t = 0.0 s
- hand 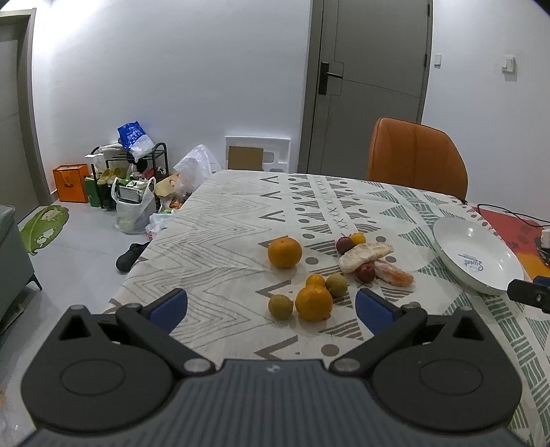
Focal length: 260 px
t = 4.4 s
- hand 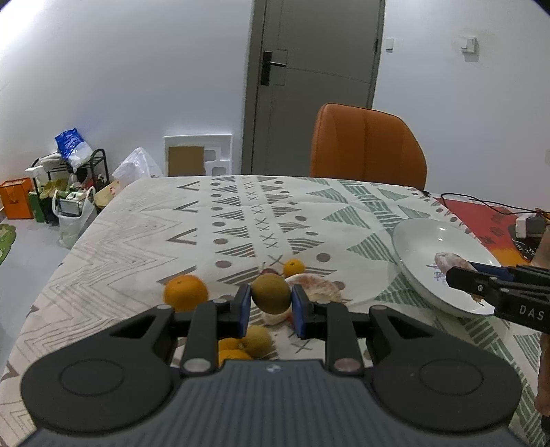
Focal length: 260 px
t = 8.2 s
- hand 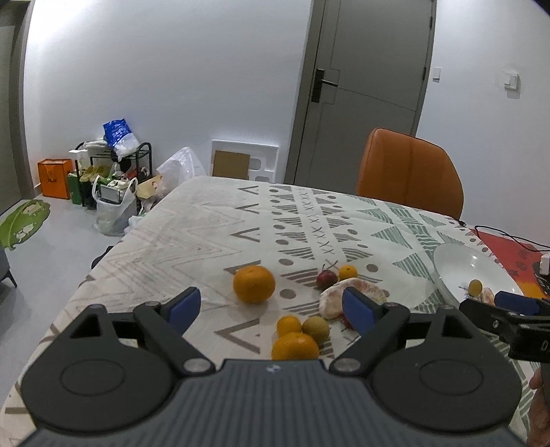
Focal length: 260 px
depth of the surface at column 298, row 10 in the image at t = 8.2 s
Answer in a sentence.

I'd estimate 121.3 centimeters.

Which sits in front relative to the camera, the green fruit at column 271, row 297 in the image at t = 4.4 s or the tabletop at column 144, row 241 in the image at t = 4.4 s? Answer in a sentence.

The green fruit is the nearer one.

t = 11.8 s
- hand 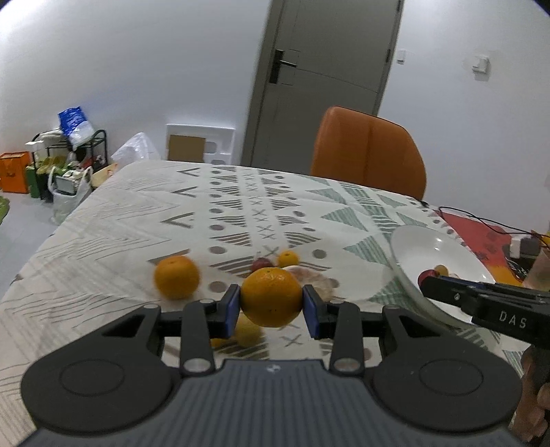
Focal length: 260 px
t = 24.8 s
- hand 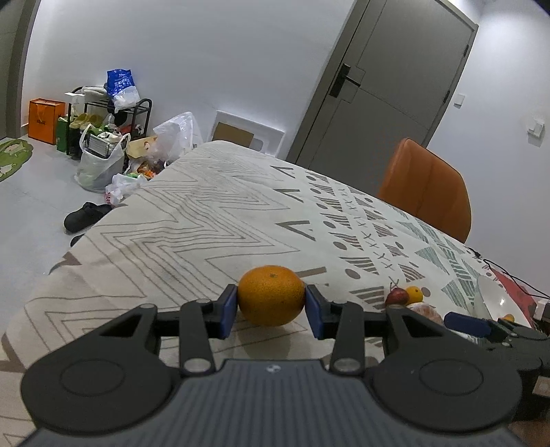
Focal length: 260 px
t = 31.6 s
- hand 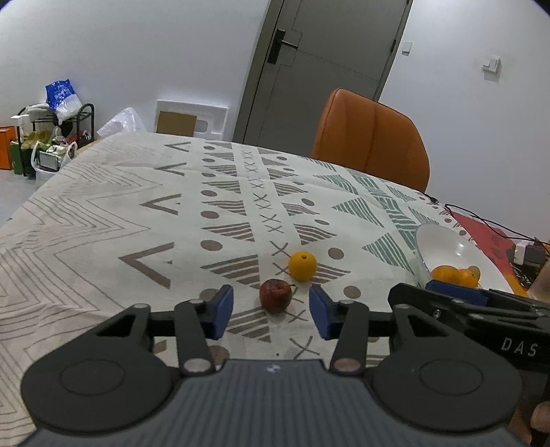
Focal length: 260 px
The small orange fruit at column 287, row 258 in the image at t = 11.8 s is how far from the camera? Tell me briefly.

28.0 centimeters or so.

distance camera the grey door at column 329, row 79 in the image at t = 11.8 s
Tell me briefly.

Looks like 148.2 centimeters.

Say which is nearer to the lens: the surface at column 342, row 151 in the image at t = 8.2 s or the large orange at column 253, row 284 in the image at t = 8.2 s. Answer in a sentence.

That's the large orange at column 253, row 284 in the image at t = 8.2 s.

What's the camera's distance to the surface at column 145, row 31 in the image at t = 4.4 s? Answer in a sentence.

It's about 112.5 centimeters away.

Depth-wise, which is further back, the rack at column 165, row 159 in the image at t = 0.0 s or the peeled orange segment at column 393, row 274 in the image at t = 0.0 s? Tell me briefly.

the rack

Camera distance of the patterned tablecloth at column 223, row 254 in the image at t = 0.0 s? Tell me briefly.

Depth: 34.9 centimeters.

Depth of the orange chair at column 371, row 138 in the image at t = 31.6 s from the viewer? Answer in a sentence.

I'd say 75.7 centimeters.

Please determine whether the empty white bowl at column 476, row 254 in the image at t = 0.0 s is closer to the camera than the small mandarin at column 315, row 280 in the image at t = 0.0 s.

no

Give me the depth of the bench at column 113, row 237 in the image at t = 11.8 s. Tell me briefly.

26.9 centimeters from the camera.

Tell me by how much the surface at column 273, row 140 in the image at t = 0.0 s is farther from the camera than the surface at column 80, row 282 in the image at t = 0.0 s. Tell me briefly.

About 54.9 centimeters further away.

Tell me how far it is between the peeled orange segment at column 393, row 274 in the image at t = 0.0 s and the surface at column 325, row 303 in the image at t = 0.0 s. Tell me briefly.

12.1 centimeters or so.

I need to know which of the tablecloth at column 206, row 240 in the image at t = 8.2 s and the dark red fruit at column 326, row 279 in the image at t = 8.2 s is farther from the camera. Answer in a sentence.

The tablecloth sits farther back.

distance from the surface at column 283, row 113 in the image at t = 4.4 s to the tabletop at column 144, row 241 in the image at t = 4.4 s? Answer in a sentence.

It comes to 152.4 centimeters.

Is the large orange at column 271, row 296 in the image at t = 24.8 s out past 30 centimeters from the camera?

no

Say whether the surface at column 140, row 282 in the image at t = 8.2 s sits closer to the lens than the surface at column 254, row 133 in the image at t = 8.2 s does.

yes

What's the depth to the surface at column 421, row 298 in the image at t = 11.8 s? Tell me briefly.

Looks like 24.3 centimeters.

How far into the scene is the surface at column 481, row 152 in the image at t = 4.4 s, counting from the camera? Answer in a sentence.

It's roughly 78.8 centimeters from the lens.

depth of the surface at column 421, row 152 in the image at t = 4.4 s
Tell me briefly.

Roughly 80.5 centimeters from the viewpoint.

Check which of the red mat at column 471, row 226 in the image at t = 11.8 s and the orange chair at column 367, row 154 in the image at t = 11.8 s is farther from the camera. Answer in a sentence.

The orange chair is further.

